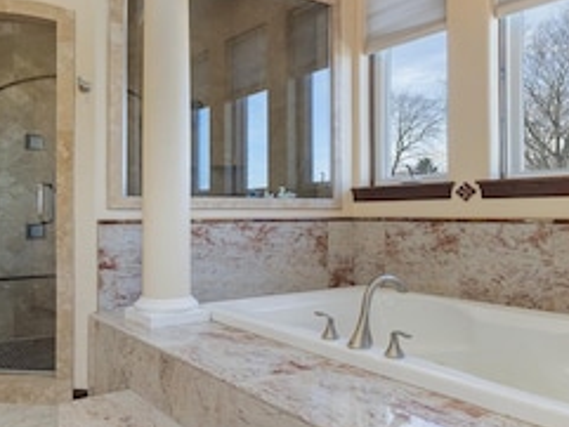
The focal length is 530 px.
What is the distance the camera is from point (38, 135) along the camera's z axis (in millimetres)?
2953

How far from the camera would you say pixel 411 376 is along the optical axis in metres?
1.45

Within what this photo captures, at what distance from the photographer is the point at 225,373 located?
152cm

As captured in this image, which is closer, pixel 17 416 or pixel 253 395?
pixel 253 395

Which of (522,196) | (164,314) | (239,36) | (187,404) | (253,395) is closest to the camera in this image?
(253,395)

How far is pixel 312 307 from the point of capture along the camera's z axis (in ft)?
8.45

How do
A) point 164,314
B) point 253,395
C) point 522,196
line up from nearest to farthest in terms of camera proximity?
point 253,395, point 164,314, point 522,196

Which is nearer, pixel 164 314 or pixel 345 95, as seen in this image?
pixel 164 314

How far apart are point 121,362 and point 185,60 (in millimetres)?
1296

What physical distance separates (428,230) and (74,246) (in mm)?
1806

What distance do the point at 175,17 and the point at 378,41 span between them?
4.81 ft

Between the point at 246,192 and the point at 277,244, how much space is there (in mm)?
346

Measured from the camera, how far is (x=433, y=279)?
285 centimetres

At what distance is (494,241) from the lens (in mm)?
2619

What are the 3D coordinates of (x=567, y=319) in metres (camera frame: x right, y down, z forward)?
(1.08, 0.41, 2.19)

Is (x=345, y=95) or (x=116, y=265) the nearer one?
(x=116, y=265)

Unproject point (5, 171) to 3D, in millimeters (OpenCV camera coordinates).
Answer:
(-1729, -262, 3098)

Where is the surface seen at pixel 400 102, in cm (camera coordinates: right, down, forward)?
(67, -68, 330)

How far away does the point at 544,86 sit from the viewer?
2.67m

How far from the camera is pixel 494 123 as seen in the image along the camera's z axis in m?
2.71

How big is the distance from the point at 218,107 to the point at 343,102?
2.61 ft

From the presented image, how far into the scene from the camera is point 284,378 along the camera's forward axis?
4.91 ft

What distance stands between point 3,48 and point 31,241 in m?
1.11
